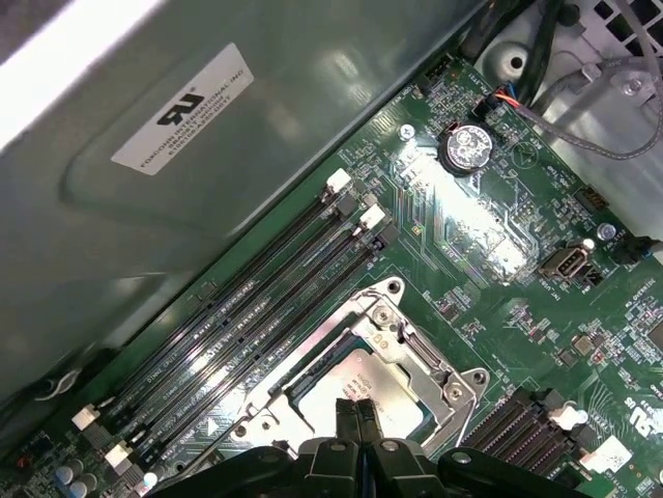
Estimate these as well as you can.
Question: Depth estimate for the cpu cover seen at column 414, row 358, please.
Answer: About 7.0in

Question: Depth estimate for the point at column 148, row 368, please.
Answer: About 7.2in

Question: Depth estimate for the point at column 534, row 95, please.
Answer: About 7.9in

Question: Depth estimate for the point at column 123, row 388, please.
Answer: About 7.1in

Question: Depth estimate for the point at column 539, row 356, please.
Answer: About 7.2in

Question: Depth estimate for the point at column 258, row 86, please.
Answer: About 3.6in

